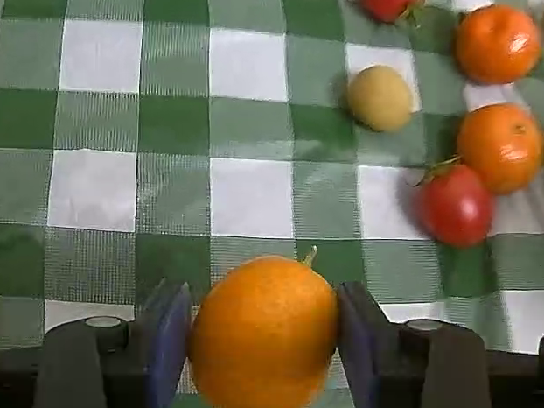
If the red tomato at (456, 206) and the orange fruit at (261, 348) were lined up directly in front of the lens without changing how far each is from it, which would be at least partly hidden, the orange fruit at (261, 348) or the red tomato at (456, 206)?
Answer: The red tomato
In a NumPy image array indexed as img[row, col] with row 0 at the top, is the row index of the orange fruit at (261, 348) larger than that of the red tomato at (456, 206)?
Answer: Yes
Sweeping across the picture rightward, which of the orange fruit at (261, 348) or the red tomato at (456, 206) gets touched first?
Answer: The orange fruit
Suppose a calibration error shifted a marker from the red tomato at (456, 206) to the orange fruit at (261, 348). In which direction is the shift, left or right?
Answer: Left
